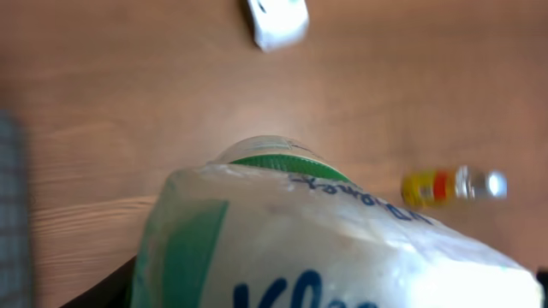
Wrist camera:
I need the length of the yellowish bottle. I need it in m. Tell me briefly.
About 0.162 metres, I think.
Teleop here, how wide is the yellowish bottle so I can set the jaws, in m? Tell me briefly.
Roughly 0.045 metres.
